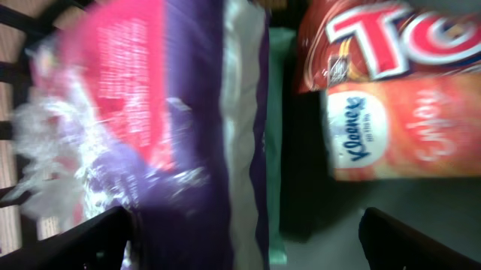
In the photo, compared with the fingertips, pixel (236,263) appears lower.
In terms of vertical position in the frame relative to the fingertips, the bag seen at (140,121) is further up.
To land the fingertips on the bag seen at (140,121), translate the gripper 32 mm to the left, 41 mm up and 3 mm forward.
